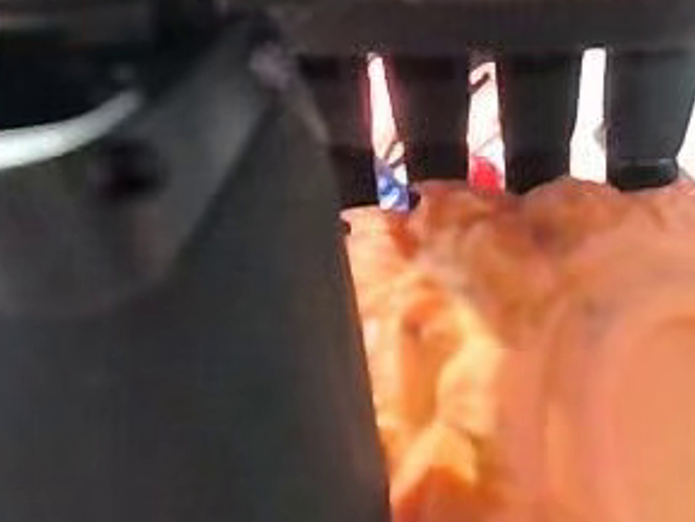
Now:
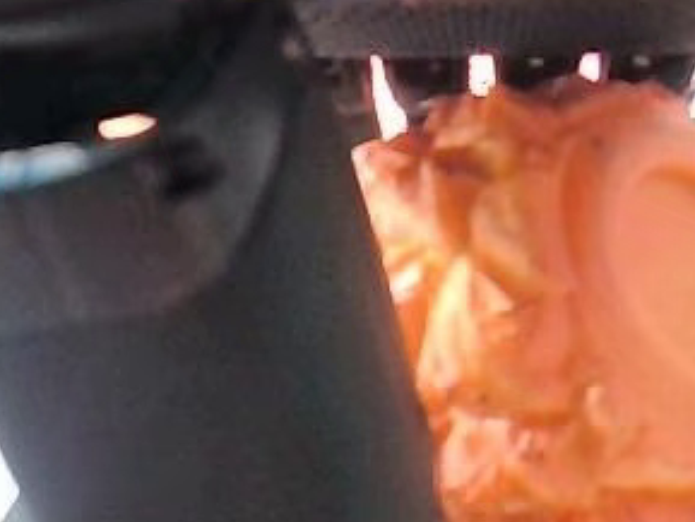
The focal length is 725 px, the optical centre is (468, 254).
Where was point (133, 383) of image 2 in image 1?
on the gripper
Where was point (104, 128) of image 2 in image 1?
moved
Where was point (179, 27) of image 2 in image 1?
on the gripper
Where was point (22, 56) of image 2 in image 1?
on the gripper
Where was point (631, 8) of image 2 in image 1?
on the gripper
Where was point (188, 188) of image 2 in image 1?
on the gripper
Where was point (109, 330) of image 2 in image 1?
on the gripper
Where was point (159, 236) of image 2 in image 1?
on the gripper
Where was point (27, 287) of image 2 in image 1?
on the gripper
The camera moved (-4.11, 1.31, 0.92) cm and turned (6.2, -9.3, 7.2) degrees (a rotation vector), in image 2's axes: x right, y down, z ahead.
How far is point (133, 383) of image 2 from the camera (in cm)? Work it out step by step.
In image 1: it moves with the camera, so can't triangulate
Estimated depth ≈ 4.8 cm
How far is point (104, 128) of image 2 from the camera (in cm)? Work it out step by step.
In image 1: it moved, so can't triangulate
Estimated depth ≈ 4.7 cm
